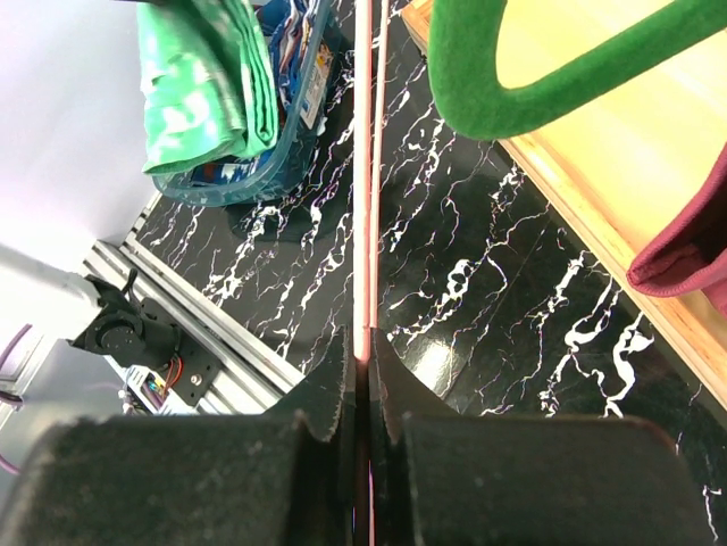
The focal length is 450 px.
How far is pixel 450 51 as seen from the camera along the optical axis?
3.06 inches

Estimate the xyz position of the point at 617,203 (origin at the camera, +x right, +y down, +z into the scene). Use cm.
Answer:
(23.5, -7.0, 41.6)

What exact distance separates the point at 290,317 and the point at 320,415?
1.591 ft

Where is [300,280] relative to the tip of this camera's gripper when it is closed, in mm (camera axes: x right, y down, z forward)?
(-83, -16, 414)

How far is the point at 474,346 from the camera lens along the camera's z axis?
1.447 ft

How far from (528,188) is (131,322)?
0.480 m

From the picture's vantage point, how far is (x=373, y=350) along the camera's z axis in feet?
0.378

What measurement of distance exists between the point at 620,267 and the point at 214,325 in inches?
19.19

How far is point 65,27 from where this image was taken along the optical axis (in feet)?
2.078

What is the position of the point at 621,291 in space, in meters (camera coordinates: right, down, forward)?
(0.229, 0.012, 0.397)

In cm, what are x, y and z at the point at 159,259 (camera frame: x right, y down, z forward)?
(-33.0, -2.8, 70.1)

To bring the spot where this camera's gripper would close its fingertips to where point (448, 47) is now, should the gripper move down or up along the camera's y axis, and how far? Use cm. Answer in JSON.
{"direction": "up", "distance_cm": 6.0}

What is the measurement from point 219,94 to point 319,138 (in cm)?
14.8

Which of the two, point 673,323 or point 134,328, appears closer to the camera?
point 673,323

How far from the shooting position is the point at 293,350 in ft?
1.754

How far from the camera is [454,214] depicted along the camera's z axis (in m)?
0.496

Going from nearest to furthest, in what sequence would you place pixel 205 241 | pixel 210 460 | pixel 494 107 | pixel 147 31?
pixel 210 460, pixel 494 107, pixel 147 31, pixel 205 241

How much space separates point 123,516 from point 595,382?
0.422 meters

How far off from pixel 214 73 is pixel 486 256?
386mm

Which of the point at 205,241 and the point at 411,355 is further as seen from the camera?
the point at 205,241

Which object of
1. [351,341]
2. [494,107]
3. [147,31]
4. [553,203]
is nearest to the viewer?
[494,107]

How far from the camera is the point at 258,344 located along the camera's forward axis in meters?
0.562

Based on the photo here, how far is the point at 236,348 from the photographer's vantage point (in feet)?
1.885

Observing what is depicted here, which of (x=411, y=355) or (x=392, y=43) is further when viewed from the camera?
(x=392, y=43)

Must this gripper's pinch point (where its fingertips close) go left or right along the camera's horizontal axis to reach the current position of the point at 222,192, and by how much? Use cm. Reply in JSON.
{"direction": "left", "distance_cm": 18.1}

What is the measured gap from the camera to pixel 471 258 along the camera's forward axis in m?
0.471

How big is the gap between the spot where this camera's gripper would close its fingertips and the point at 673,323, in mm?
293
